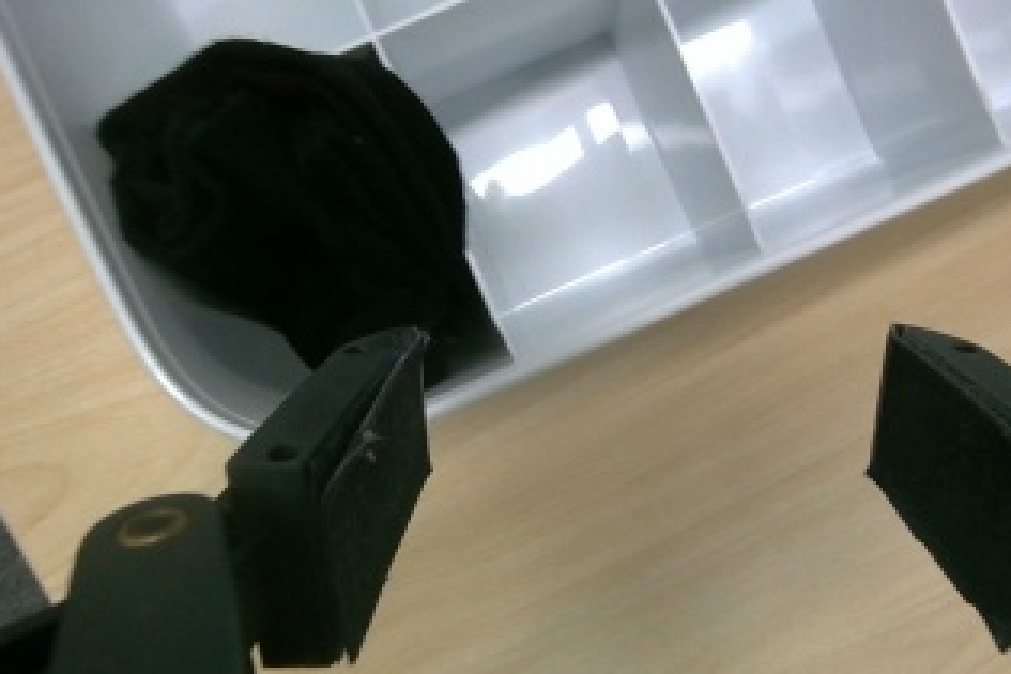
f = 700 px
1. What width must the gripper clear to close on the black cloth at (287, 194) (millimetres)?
82 mm
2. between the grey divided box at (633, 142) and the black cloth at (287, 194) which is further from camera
the grey divided box
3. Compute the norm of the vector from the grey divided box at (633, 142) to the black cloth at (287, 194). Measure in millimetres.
107 mm
